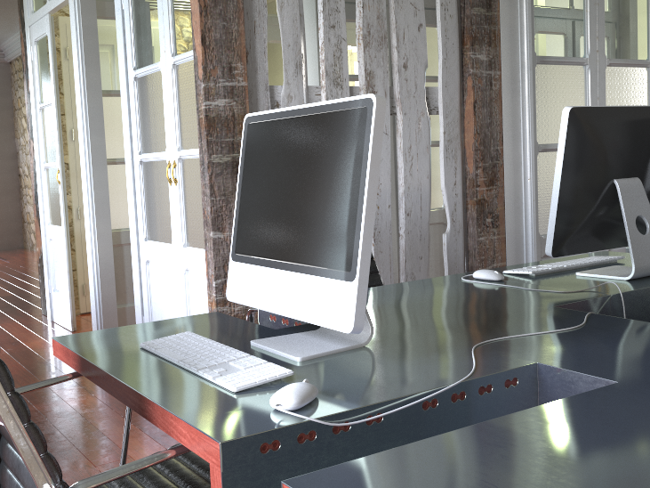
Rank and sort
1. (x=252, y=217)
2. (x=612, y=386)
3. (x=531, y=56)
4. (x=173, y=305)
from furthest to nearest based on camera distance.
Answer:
(x=173, y=305)
(x=531, y=56)
(x=252, y=217)
(x=612, y=386)

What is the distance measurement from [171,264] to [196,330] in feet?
6.84

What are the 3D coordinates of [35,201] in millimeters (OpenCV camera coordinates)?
(-2259, -329, 6036)

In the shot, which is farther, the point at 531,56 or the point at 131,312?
the point at 131,312

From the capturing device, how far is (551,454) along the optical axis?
38.8 inches

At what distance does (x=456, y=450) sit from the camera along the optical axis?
1.01 m

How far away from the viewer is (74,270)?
6053 millimetres

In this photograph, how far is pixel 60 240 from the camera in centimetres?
547

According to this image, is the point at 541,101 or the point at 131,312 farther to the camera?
the point at 131,312

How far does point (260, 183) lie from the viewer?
1.66 metres

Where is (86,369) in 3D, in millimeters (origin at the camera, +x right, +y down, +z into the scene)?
(-480, 252, 1570)

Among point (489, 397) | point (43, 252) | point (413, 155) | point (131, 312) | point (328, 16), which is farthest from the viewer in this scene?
point (43, 252)

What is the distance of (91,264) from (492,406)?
3936mm

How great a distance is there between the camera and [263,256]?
163 centimetres

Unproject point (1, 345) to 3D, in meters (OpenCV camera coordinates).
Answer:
(-2.13, 0.67, 5.11)

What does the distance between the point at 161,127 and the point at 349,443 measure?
2877 millimetres

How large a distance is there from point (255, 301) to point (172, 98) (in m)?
2.21

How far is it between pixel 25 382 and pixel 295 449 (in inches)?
136

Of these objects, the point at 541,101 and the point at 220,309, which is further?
the point at 541,101

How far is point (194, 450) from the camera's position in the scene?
3.76 feet

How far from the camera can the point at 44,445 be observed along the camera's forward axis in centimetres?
113

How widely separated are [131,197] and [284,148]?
2.75m

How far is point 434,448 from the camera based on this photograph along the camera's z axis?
1.02 metres
